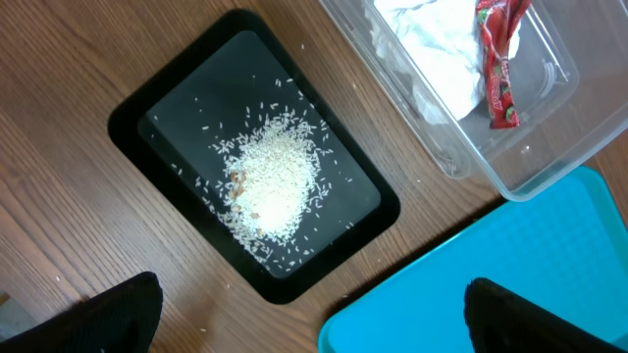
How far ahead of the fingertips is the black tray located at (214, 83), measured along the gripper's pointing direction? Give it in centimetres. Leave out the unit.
28.1
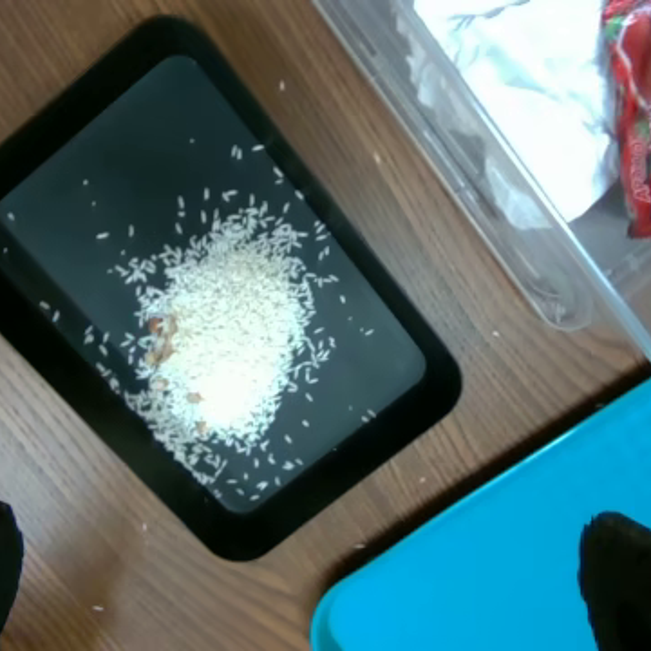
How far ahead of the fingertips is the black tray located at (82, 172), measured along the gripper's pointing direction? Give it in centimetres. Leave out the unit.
27.7
